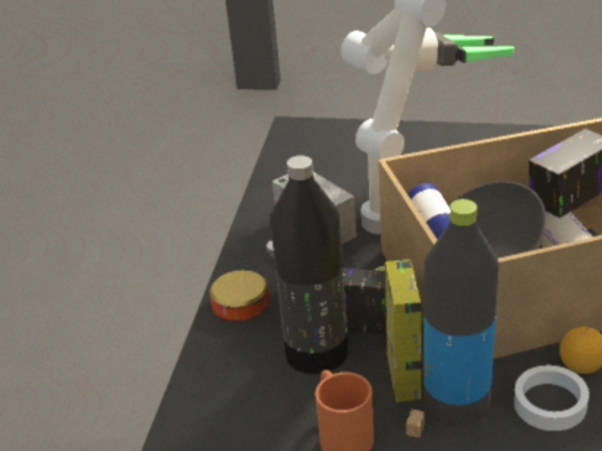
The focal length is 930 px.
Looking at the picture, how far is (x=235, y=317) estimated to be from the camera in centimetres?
137.7

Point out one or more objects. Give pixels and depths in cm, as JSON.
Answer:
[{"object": "can", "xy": [239, 295], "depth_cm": 138.1}, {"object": "bottle", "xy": [309, 273], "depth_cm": 118.0}]

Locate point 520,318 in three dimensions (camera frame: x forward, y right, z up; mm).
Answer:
(1243, 299, -127)

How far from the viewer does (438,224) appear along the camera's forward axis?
4.403 ft

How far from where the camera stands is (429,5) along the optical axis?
137.6cm

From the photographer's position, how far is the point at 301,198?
1143mm

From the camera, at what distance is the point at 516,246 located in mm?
1350

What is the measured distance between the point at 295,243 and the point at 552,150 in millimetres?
480

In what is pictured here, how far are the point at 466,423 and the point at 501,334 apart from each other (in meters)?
0.146

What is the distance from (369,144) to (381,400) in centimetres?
42.7

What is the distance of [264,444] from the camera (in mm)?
1182

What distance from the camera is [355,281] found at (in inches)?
51.25

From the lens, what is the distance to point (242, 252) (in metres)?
1.528

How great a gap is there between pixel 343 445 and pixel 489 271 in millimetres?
284

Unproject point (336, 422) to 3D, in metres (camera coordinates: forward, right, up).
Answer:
(1.110, 0.042, -0.236)
